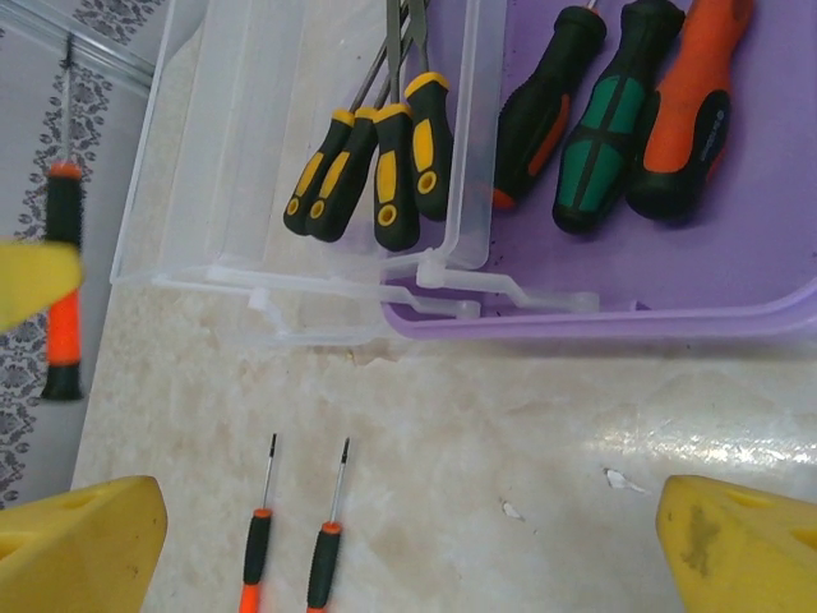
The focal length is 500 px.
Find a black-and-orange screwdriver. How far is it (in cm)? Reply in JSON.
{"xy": [327, 548], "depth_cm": 28.7}
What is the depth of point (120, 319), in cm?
61.7
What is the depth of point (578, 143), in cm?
20.7
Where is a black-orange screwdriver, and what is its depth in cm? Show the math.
Position in the image: (687, 114)
Edge pixels: (650, 98), (731, 115)
Size in pixels = √((731 - 650)² + (115 - 98)²) = 83 px
True size ≈ 2.9 cm
Depth = focal length × true size / size in pixels = 500 × 2.9 / 83 = 17.5 cm
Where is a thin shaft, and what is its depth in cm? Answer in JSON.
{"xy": [338, 484], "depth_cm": 30.0}
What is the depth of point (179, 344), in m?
0.492
